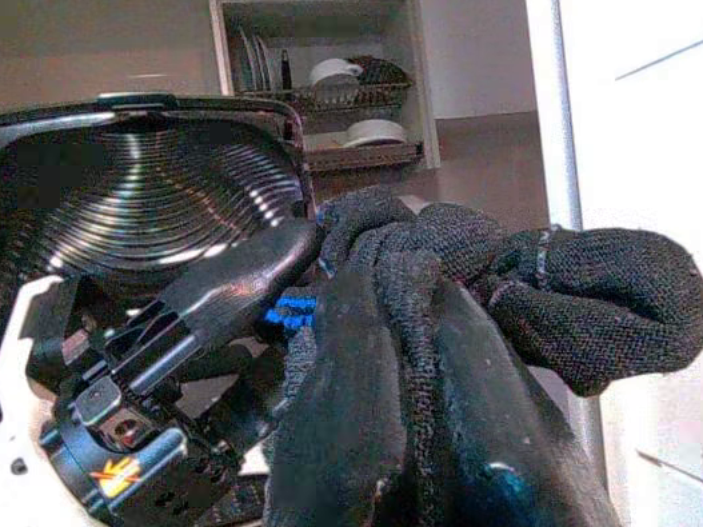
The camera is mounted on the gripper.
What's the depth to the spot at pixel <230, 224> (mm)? 719 mm.
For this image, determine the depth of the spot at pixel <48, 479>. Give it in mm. 142 mm.
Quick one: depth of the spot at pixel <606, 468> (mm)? 401 mm.
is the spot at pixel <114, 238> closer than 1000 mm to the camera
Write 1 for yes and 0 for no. 1
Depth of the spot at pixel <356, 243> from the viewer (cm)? 11.7 cm.
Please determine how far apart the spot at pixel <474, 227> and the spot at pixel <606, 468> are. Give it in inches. 14.8 in.
